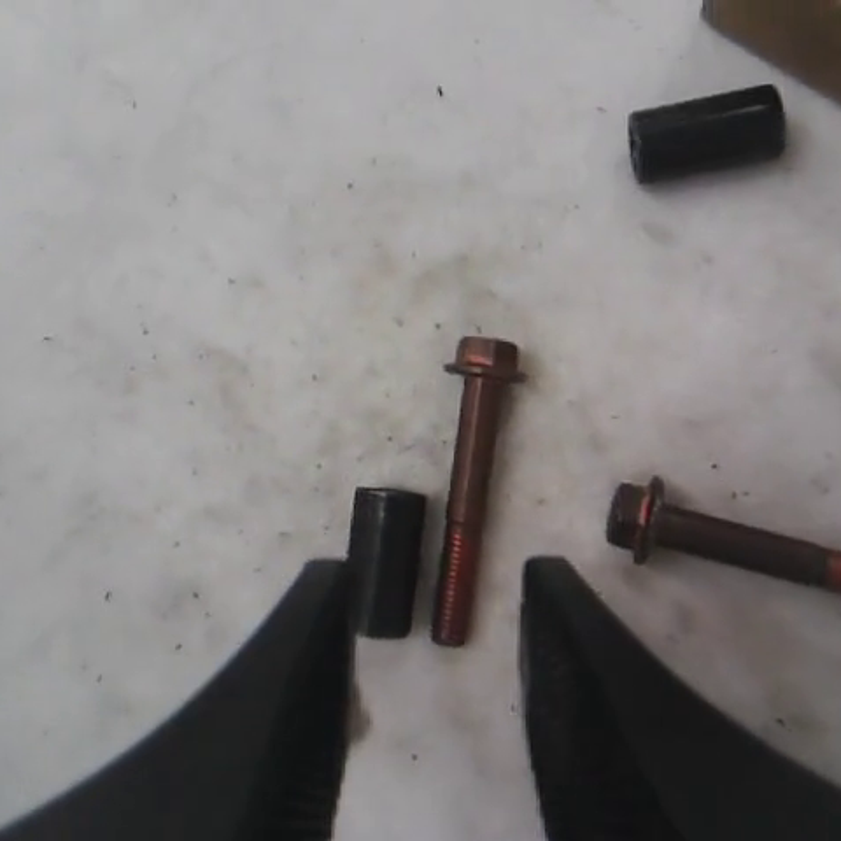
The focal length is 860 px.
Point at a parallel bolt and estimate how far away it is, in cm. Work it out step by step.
Location: (470, 475)
Edge pixels: (472, 610), (486, 338)
Size in the image = √((486 - 472)² + (610 - 338)²) = 272 px
Physical size ≈ 6.7 cm
Distance from the camera = focal length · physical size / size in the image = 860 · 6.7 / 272 = 21.2 cm
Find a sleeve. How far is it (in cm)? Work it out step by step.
Location: (386, 563)
Edge pixels: (374, 638), (392, 489)
Size in the image = √((392 - 374)² + (638 - 489)²) = 150 px
Physical size ≈ 3.5 cm
Distance from the camera = focal length · physical size / size in the image = 860 · 3.5 / 150 = 20.1 cm
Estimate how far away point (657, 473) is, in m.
0.21
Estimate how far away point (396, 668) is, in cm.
21.4
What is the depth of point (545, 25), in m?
0.23
